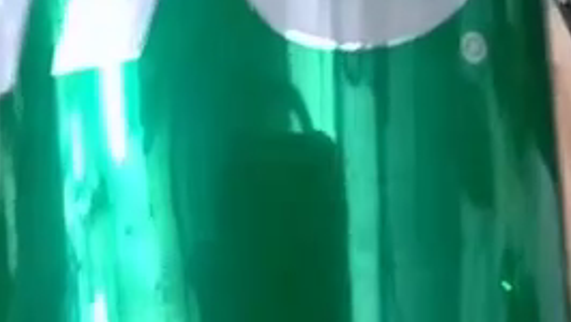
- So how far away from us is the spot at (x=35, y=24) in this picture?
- ~2.5 in
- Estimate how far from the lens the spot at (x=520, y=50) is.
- ~2.8 in
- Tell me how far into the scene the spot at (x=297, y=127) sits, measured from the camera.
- ~2.4 in
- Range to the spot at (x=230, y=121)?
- ~2.4 in
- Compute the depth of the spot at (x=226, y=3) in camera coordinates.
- ~2.4 in
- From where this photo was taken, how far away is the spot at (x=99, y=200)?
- ~2.4 in
